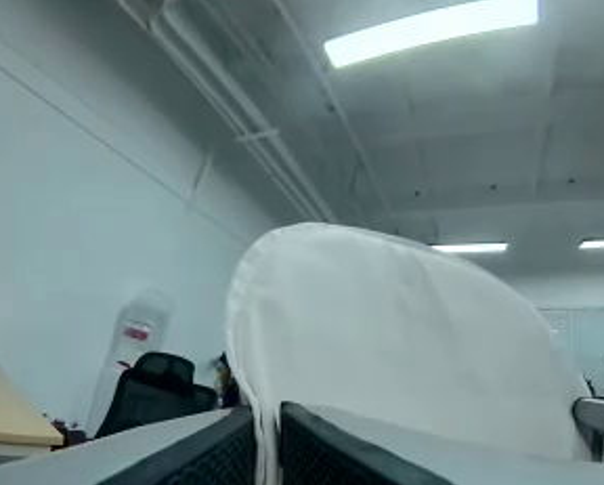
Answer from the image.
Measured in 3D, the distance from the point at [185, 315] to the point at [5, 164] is 1.57m.
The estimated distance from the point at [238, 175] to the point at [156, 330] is 1.70m.
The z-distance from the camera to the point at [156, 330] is 1.72m.
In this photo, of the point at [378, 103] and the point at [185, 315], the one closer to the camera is the point at [185, 315].
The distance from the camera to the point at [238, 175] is 2.93m.
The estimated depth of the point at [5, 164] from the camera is 1.17m.
